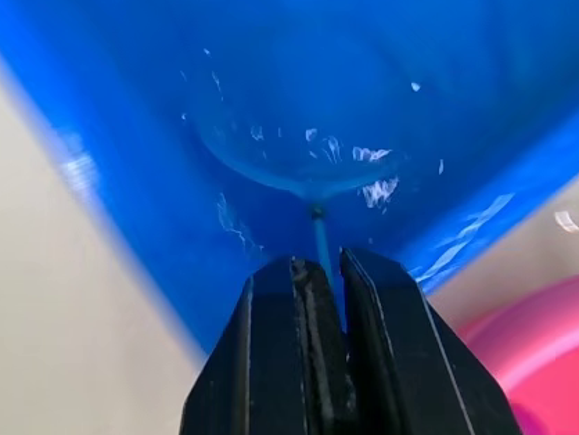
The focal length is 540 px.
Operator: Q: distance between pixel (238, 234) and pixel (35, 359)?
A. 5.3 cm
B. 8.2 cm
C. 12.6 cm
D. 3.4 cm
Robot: B. 8.2 cm
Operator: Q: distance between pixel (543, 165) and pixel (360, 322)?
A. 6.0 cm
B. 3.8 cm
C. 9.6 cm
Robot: A. 6.0 cm
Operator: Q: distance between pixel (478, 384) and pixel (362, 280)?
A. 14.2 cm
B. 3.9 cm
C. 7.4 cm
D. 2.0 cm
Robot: D. 2.0 cm
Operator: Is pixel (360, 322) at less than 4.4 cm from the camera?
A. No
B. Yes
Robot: A. No
